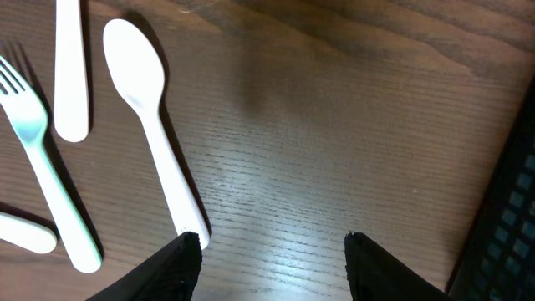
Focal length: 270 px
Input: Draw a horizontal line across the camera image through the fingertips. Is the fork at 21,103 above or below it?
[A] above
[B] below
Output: [A] above
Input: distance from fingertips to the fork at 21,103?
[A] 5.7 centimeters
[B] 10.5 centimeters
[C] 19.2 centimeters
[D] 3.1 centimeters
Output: [C] 19.2 centimeters
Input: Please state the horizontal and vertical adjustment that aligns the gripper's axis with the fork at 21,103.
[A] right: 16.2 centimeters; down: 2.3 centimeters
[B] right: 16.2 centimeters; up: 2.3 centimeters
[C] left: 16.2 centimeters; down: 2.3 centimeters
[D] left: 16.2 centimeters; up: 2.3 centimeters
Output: [D] left: 16.2 centimeters; up: 2.3 centimeters
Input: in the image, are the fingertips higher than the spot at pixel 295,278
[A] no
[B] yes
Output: [B] yes
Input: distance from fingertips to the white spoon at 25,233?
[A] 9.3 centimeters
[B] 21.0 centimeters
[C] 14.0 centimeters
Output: [B] 21.0 centimeters
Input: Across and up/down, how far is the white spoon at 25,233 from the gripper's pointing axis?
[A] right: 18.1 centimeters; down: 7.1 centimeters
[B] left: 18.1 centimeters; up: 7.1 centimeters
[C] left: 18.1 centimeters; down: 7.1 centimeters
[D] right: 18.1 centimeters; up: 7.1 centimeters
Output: [C] left: 18.1 centimeters; down: 7.1 centimeters
